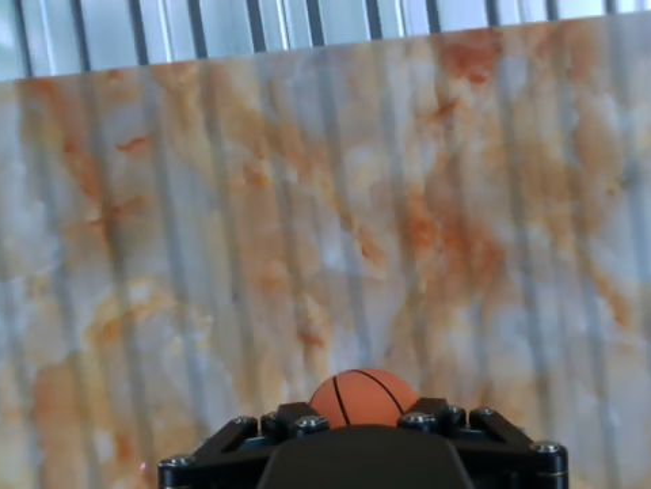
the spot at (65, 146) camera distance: 43.7 centimetres
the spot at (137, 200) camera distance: 43.5 centimetres
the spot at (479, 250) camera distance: 42.0 centimetres
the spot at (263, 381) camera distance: 43.3 centimetres
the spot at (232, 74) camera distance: 42.8 centimetres
